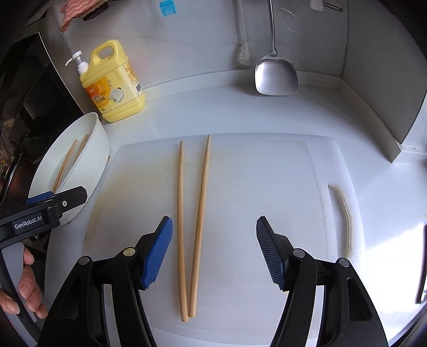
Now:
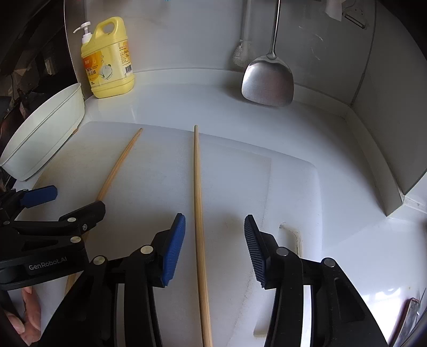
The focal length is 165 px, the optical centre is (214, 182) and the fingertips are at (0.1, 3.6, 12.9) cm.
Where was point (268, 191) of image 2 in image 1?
[312, 165]
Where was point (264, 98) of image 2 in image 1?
[276, 90]
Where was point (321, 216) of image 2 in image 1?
[349, 173]
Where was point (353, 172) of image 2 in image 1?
[358, 136]
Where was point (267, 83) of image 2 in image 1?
[275, 77]
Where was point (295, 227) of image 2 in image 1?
[336, 183]
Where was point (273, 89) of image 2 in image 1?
[281, 81]
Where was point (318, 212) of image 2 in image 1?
[346, 171]
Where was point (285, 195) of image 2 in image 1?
[324, 165]
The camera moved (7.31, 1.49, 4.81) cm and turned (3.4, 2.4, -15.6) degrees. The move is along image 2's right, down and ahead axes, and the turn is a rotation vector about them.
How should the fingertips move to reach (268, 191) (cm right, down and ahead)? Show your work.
In image 1: (312, 165)
Lens distortion: too large to triangulate
Depth by eye ≈ 15.0 cm
Right of the camera = (x - centre x) · depth / focal length = (268 - 214) · 15.0 / 165 = 4.9 cm
Down from the camera = (y - centre y) · depth / focal length = (191 - 182) · 15.0 / 165 = 0.8 cm
From the fingertips = (right, down, depth) - fingertips = (4.9, 0.8, 15.0) - (0.1, 3.6, 12.9) = (4.8, -2.8, 2.1) cm
Between the fingers? no
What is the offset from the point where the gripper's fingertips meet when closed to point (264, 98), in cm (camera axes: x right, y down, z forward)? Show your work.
In image 1: (276, 90)
Lens distortion: too large to triangulate
Depth by eye ≈ 25.8 cm
Right of the camera ≈ 8.9 cm
Down from the camera ≈ -15.0 cm
From the fingertips = (right, down, depth) - fingertips = (8.9, -15.0, 25.8) - (0.1, 3.6, 12.9) = (8.8, -18.6, 12.9) cm
Between the fingers? no
